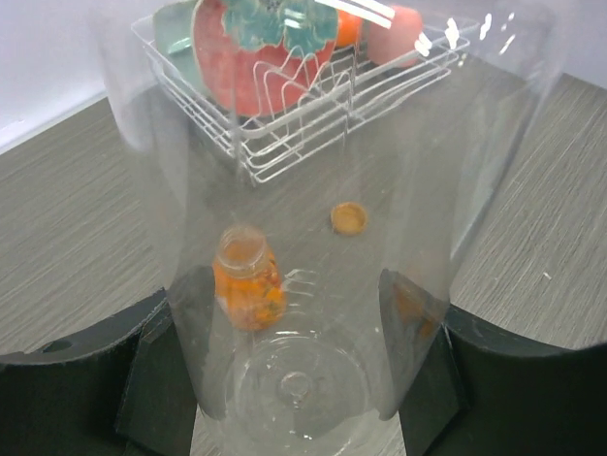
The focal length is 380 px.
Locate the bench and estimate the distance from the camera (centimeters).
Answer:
[82, 209], 45.3 centimeters

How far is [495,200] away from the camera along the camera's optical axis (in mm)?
447

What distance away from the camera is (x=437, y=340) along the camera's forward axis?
87 millimetres

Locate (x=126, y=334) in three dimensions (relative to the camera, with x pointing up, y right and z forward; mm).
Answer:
(-23, -38, 82)

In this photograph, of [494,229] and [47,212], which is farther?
[47,212]

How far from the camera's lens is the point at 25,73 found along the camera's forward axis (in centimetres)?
50.4

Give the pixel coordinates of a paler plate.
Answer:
(177, 40)

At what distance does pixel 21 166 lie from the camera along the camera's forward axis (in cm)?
49.7

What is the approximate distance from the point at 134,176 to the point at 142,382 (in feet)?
1.453

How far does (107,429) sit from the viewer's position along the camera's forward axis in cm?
6.7

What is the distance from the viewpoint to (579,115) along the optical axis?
528 millimetres

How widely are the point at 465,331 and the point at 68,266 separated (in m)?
0.436

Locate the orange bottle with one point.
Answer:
(247, 282)

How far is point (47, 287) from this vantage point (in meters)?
0.395

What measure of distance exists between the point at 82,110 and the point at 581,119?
715mm

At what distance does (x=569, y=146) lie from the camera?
1.624ft

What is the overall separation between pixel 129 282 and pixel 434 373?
374mm

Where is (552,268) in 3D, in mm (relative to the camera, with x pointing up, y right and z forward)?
(-42, 261, 393)

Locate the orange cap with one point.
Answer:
(349, 218)

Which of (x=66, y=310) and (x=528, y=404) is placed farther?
(x=66, y=310)

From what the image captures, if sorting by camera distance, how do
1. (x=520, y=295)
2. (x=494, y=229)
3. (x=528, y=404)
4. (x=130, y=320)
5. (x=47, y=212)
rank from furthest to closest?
(x=47, y=212) → (x=494, y=229) → (x=520, y=295) → (x=130, y=320) → (x=528, y=404)
